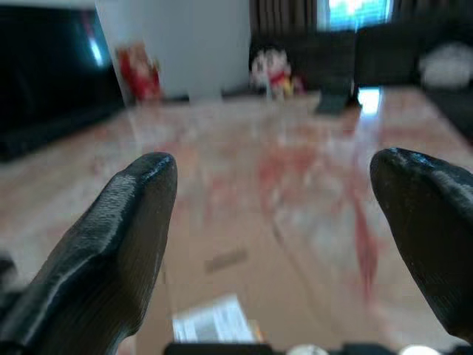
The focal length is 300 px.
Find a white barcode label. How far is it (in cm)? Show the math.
Position in the image: (220, 322)
Edge pixels: (173, 318), (245, 318)
Span in the image = 245 - 173 = 72 px
True span ≈ 5.3 cm
Distance from the camera = focal length × true span / span in the image = 300 × 5.3 / 72 = 22.1 cm
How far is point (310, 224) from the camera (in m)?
0.31
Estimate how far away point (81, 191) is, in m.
0.47
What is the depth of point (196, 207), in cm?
37.0
